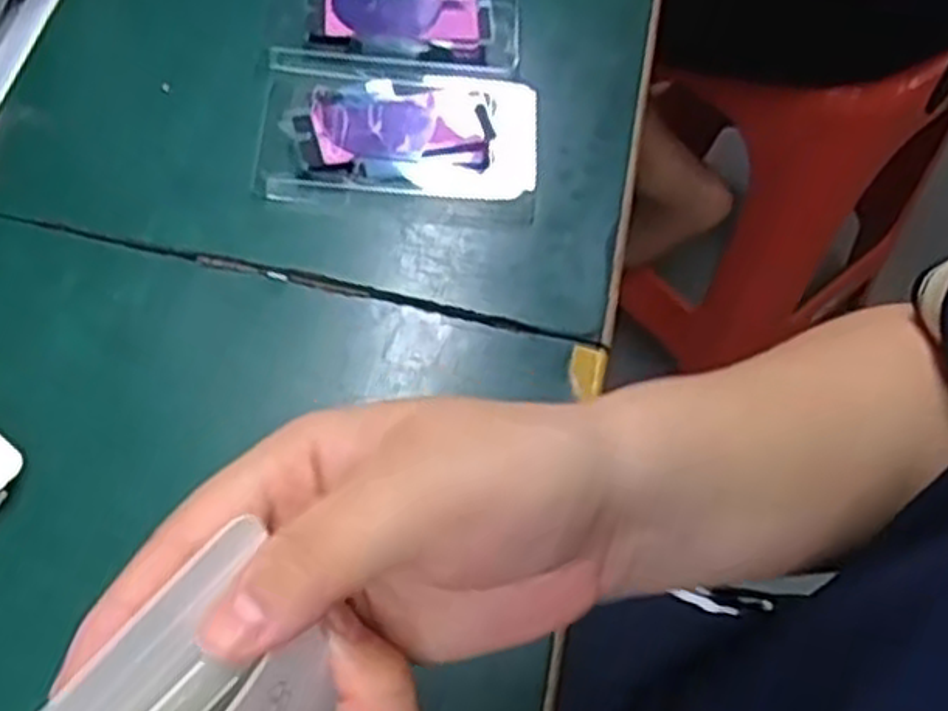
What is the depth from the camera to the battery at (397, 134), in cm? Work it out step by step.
Edges: (262, 129), (538, 157)
Real span across the line of sight ≈ 13.1 cm
Span in the image = sqrt((538 - 262)^2 + (157 - 129)^2) = 277 px
Focal length ≈ 970 px
Distance from the camera = focal length * real span / span in the image = 970 * 13.1 / 277 = 45.9 cm
